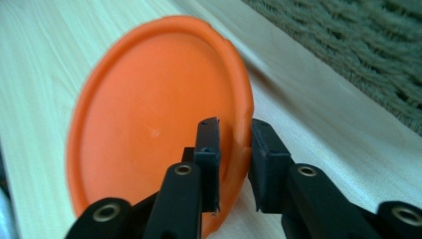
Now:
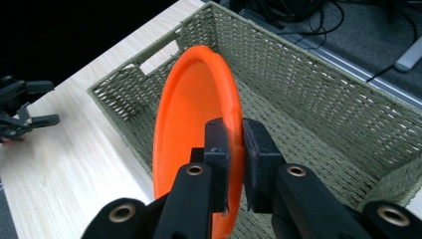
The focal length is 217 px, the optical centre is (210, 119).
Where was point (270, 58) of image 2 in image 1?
out of view
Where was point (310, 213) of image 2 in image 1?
on the gripper
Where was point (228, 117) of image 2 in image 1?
moved
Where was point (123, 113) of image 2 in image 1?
out of view
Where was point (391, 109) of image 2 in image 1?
out of view
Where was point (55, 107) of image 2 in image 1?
out of view
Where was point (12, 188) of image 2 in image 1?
out of view
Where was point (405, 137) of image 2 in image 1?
out of view
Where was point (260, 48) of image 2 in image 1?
out of view
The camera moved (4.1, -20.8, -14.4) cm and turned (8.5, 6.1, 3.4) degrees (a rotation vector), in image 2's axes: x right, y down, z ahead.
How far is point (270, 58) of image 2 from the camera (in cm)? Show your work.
Same point in image 1: out of view, so can't triangulate
Depth by eye ≈ 36.2 cm
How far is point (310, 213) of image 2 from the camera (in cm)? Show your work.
Same point in image 1: it moves with the camera, so can't triangulate
Depth by eye ≈ 5.0 cm
